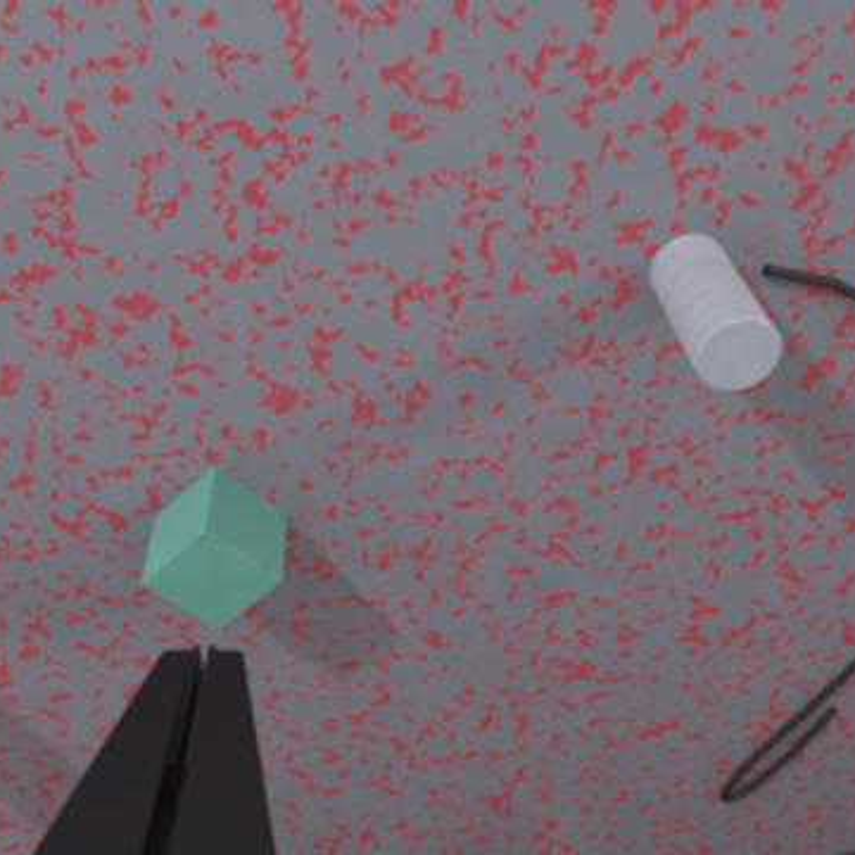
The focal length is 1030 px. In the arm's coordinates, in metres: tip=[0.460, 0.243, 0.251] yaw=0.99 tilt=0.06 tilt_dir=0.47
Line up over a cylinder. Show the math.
Cylinder: at (713, 314)
Going straight down, the gripper lands at: (290, 14)
Error right in the image ~ 0.162 m
Error up in the image ~ -0.096 m
Image right, in the arm's axes = (cos(yaw), sin(yaw)) = (cos(0.99), sin(0.99)) = (0.549, 0.836)
Image up, in the arm's axes = (-sin(yaw), cos(yaw)) = (-0.836, 0.549)
Move = error right * image right + error up * image up = 0.162 * (0.549, 0.836) + (-0.096) * (-0.836, 0.549) = (0.169, 0.083) m
New position = tip + move = (0.460, 0.243) + (0.169, 0.083) = (0.629, 0.326) m
Distance to move = sqrt(0.169**2 + 0.083**2) = 0.188 m
Lined up before the move (within 0.02 m)? 0.188 >= 0.02, so no
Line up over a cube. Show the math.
Cube: at (217, 549)
Going straight down, the gripper lands at: (290, 14)
Error right in the image ~ -0.043 m
Error up in the image ~ -0.229 m
Image right, in the arm's axes = (cos(yaw), sin(yaw)) = (cos(0.99), sin(0.99)) = (0.549, 0.836)
Image up, in the arm's axes = (-sin(yaw), cos(yaw)) = (-0.836, 0.549)
Move = error right * image right + error up * image up = -0.043 * (0.549, 0.836) + (-0.229) * (-0.836, 0.549) = (0.168, -0.162) m
New position = tip + move = (0.460, 0.243) + (0.168, -0.162) = (0.628, 0.081) m
Distance to move = sqrt(0.168**2 + (-0.162)**2) = 0.233 m
Lined up before the move (within 0.02 m)? 0.233 >= 0.02, so no
